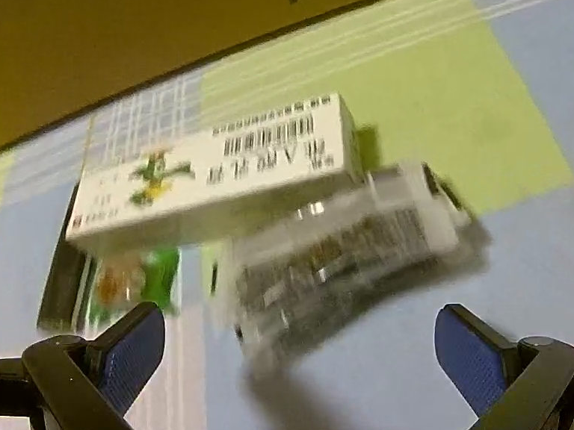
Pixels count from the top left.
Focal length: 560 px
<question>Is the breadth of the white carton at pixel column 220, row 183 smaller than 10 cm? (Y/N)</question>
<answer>Y</answer>
